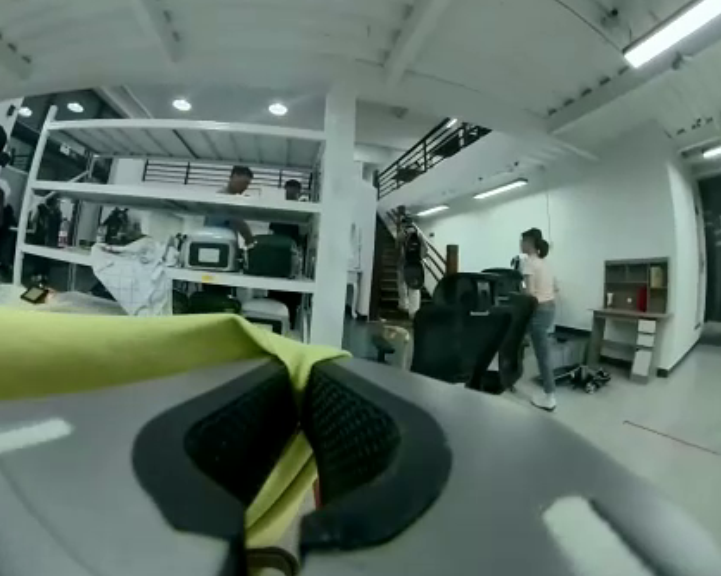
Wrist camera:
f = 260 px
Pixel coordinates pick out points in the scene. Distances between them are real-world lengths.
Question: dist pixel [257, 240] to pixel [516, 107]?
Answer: roughly 2.90 meters

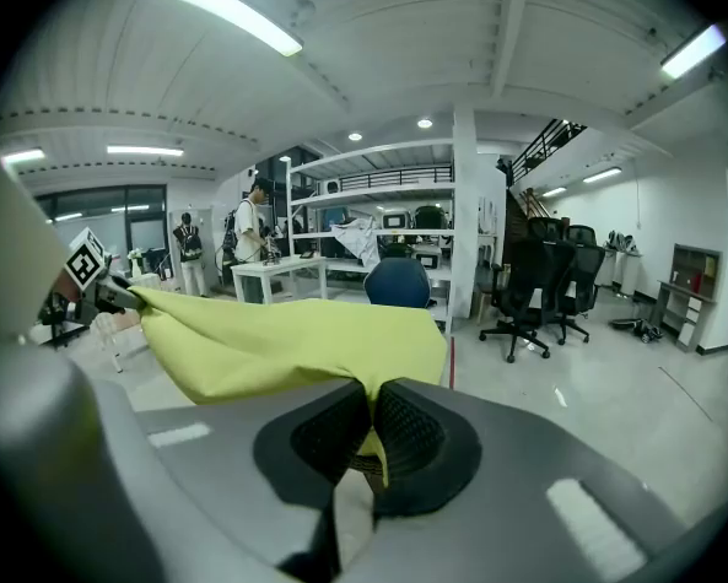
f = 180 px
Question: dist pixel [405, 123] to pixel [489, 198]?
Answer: roughly 4.32 meters

